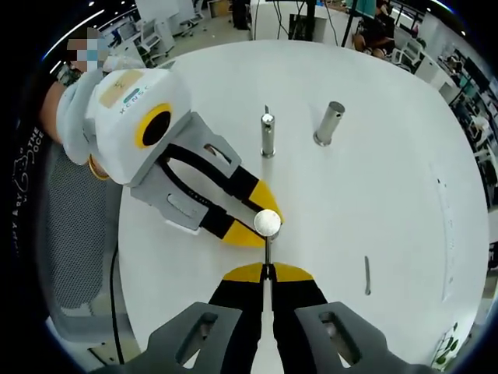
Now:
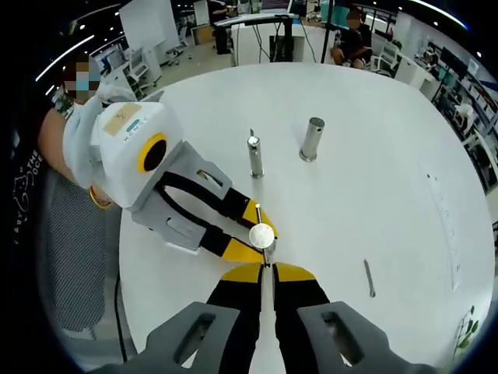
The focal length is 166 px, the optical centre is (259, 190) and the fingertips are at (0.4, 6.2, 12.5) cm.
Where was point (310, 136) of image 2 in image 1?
[328, 121]
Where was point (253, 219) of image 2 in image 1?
[259, 202]
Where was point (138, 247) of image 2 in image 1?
[137, 221]
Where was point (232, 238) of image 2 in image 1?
[235, 220]
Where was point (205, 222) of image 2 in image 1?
[208, 201]
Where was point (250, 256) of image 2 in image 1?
[253, 241]
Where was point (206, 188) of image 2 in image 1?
[213, 165]
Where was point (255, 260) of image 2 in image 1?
[257, 247]
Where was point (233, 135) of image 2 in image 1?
[246, 110]
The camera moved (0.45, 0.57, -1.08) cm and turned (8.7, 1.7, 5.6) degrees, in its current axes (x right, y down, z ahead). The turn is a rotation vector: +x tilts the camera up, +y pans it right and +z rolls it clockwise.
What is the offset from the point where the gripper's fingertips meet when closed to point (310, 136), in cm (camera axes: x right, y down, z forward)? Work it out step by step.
Match in image 1: (328, 121)
Lens distortion: too large to triangulate
Depth ≈ 18.9 cm
Right of the camera ≈ 6.4 cm
Down from the camera ≈ -6.6 cm
From the fingertips = (right, down, depth) - fingertips = (6.4, -6.6, 18.9) - (0.4, 6.2, 12.5) = (6.0, -12.8, 6.4) cm
Between the fingers? no
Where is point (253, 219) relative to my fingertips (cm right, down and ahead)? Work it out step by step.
Match in image 1: (259, 202)
Lens distortion: small
With the camera's turn undone = (259, 202) rotated by (-8.7, -1.7, -5.6) degrees = (256, 228)
Disparity in y = 228 - 219 = 9 px, too small to triangulate
Depth ≈ 14.5 cm
Right of the camera = (x - centre x) · depth / focal length = (253 - 259) · 14.5 / 166 = -0.5 cm
Down from the camera = (y - centre y) · depth / focal length = (219 - 190) · 14.5 / 166 = 2.5 cm
From the fingertips = (right, down, depth) - fingertips = (-0.5, 2.5, 14.5) - (0.4, 6.2, 12.5) = (-0.9, -3.7, 2.0) cm
Between the fingers? no
